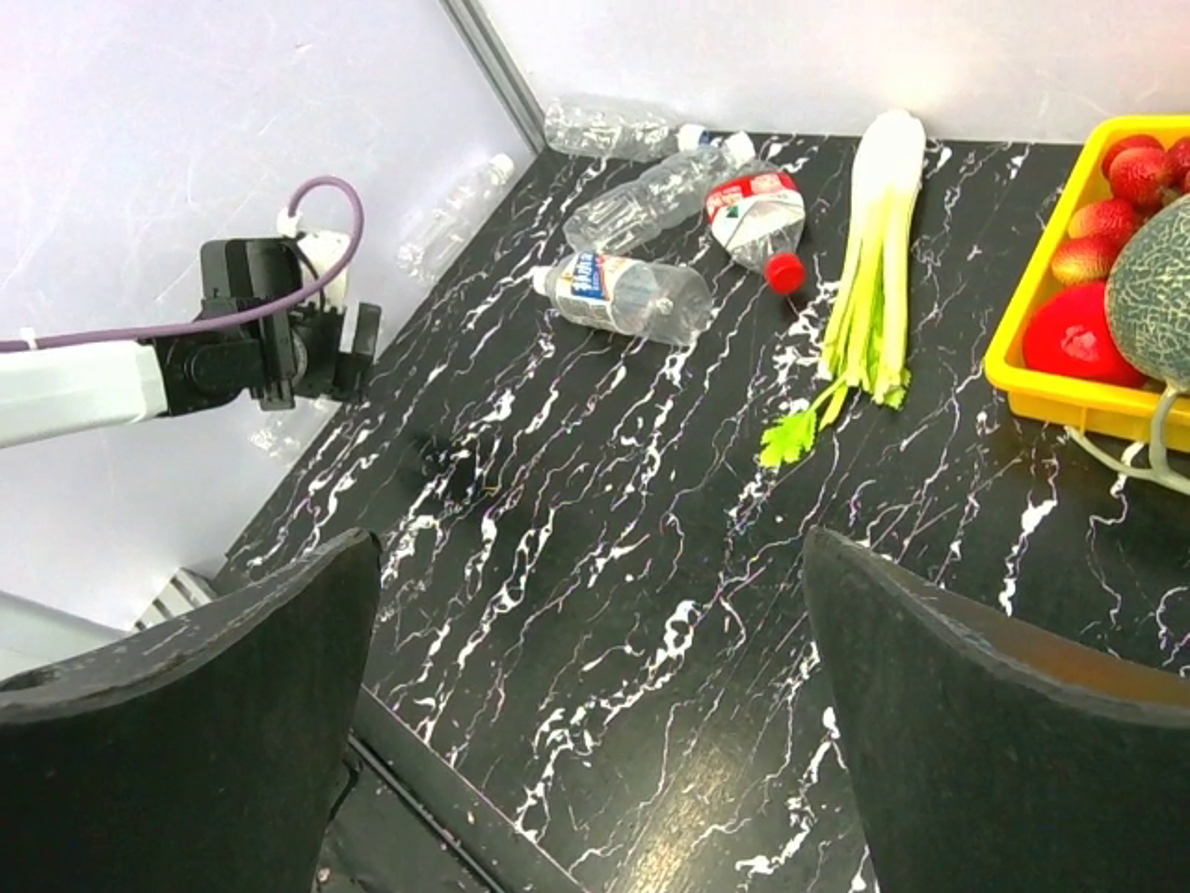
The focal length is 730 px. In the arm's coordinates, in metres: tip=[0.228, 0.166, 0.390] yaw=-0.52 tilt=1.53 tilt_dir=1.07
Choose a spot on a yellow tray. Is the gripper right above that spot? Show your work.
Yellow tray: pixel (1097, 408)
Where the gripper would land: (878, 844)
Offset right in the image ~ 0.189 m
Offset up in the image ~ 0.213 m
Image right, in the arm's axes = (cos(yaw), sin(yaw)) = (cos(-0.52), sin(-0.52)) = (0.868, -0.497)
Image up, in the arm's axes = (-sin(yaw), cos(yaw)) = (0.497, 0.868)
Move = offset right * image right + offset up * image up = 0.189 * (0.868, -0.497) + 0.213 * (0.497, 0.868) = (0.270, 0.091) m
Target = tip + move = (0.228, 0.166) + (0.270, 0.091) = (0.498, 0.257) m
Distance to move = sqrt(0.270**2 + 0.091**2) = 0.285 m
Lined up (within 0.02 m)? 0.285 >= 0.02, so no
